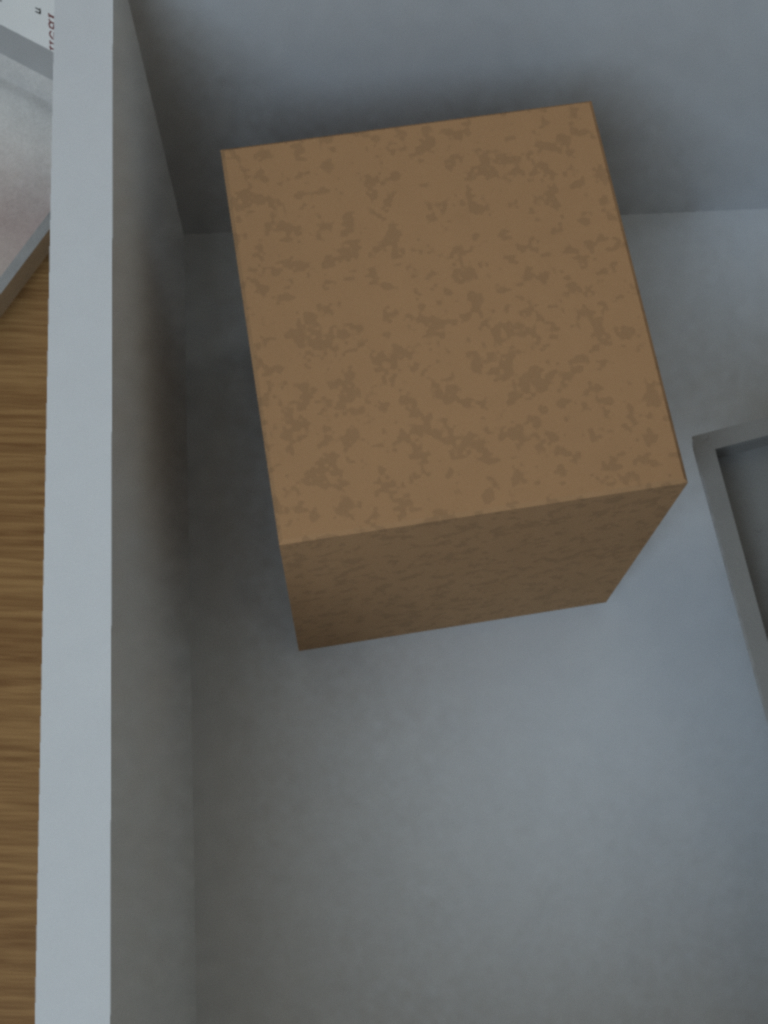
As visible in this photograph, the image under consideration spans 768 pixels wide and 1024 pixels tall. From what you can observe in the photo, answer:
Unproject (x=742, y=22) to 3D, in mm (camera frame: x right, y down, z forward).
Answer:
(82, -112, 310)

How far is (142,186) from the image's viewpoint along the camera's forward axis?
297 mm

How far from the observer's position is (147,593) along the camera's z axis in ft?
0.892

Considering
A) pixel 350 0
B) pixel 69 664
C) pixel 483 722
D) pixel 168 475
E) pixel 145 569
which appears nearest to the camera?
pixel 69 664

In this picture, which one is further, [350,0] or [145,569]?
[350,0]

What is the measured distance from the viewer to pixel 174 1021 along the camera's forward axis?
10.97 inches

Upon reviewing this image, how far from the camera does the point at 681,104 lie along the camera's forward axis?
1.110 ft

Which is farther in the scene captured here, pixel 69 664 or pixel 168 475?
pixel 168 475

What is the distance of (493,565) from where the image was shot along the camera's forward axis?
297mm

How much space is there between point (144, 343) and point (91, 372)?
4.7cm

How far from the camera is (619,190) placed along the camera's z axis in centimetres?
37.5

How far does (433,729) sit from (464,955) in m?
0.054

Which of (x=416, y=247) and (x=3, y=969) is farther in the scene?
(x=3, y=969)

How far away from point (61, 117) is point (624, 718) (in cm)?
19.5

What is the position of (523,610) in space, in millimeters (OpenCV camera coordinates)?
(35, 25, 343)

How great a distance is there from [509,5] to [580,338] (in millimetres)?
83

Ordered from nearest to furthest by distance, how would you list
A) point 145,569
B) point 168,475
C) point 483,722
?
1. point 145,569
2. point 168,475
3. point 483,722

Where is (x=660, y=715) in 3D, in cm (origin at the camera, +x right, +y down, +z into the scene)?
(7.0, 5.1, 34.2)

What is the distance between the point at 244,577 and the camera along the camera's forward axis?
351 mm

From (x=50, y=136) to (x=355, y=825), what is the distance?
20.9 cm

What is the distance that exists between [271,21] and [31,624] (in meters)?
0.161

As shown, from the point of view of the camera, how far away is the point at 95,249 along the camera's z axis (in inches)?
9.81

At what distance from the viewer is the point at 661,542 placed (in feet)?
1.169
